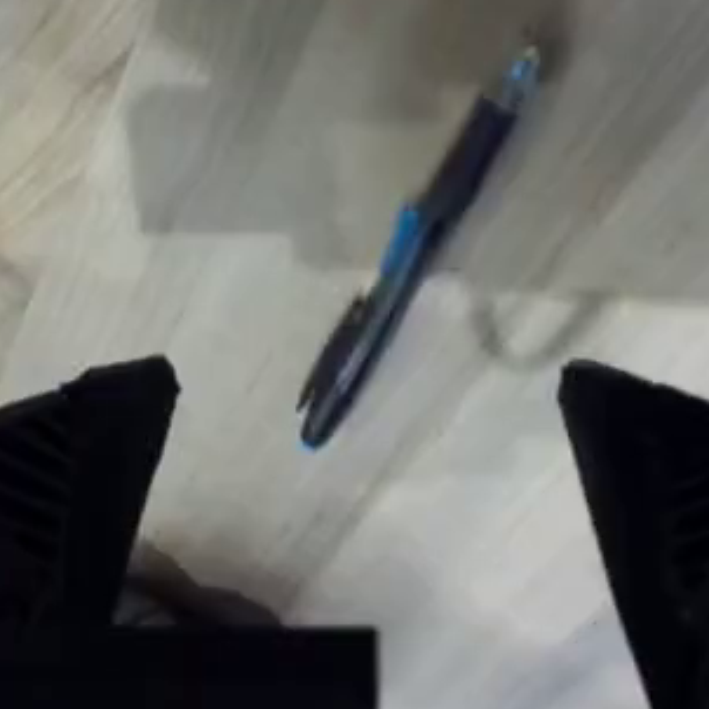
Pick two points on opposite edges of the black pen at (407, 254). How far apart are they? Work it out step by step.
True size ≈ 14.0 cm
Edges: (300, 435), (532, 46)
Size in the image = √((532 − 300)² + (435 − 46)²) = 453 px
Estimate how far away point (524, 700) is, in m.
0.345
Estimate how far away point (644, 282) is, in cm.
24.7
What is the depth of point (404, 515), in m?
0.304
